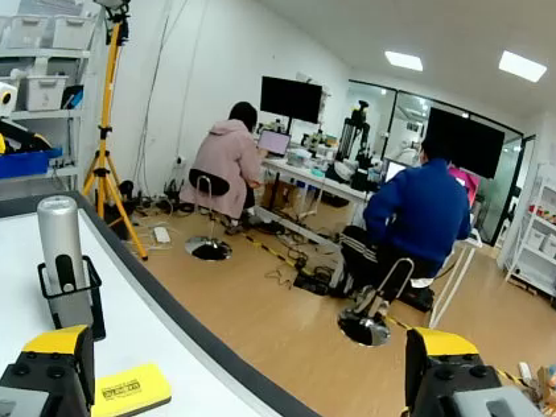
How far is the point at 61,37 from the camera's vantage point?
44.22 inches

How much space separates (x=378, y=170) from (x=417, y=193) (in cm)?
61.1

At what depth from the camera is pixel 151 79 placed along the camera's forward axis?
2.316m

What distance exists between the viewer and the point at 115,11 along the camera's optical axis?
1263 mm

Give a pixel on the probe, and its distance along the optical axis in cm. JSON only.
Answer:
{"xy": [62, 246], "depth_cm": 25.0}

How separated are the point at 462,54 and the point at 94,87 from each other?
439.5 cm

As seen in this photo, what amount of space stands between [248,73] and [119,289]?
3.469m

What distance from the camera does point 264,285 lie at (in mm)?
1863

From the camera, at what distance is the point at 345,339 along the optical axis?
1.495 metres

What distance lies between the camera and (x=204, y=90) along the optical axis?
287.0 centimetres

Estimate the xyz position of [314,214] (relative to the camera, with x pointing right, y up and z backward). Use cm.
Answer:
(48.4, -7.7, -362.3)

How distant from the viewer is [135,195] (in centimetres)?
255.0

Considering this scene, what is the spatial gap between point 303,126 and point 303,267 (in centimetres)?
286.4

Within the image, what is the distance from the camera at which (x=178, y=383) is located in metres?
0.278

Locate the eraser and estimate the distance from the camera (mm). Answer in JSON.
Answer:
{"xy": [130, 391], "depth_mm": 222}

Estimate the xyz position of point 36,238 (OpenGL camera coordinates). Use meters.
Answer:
(-0.527, -0.065, -0.438)

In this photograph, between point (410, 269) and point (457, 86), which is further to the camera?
point (457, 86)

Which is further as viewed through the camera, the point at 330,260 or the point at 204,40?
the point at 204,40
